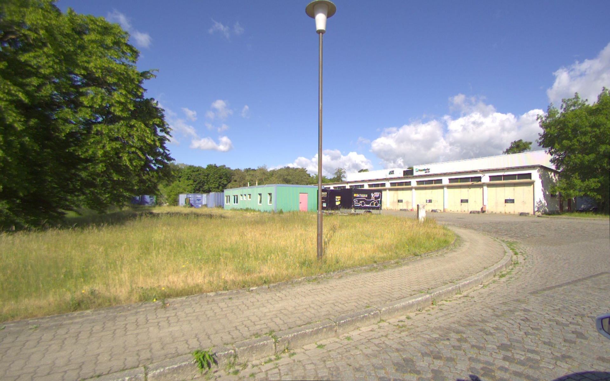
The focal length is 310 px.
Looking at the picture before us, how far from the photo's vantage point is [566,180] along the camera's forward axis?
32706 mm

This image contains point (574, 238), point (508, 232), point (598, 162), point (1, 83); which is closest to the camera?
point (1, 83)

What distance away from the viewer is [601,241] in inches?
458

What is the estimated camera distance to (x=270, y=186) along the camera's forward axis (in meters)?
31.7

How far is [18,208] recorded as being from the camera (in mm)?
13877

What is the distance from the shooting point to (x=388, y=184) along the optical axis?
185ft

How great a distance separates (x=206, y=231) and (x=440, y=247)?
794 centimetres

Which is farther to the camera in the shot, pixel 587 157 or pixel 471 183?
pixel 471 183

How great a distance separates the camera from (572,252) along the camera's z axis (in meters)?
9.31

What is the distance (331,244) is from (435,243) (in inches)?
139

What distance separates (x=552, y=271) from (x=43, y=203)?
2024cm

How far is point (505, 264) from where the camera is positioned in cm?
793

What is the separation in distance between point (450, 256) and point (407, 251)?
45.6 inches

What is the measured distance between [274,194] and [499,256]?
24.4 m

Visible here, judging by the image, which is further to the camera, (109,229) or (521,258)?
(109,229)

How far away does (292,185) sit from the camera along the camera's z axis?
32.3 metres

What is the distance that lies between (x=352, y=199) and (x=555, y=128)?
89.1 feet

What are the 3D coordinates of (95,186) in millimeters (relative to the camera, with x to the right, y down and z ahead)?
(-9709, -282, 14326)

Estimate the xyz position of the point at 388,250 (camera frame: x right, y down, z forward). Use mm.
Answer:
(2015, 1387, 7777)

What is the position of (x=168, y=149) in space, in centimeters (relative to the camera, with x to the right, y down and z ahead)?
(-709, -213, 1598)

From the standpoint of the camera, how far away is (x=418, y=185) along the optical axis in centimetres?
5105

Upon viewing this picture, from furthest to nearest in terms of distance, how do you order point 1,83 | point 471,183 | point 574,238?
1. point 471,183
2. point 574,238
3. point 1,83
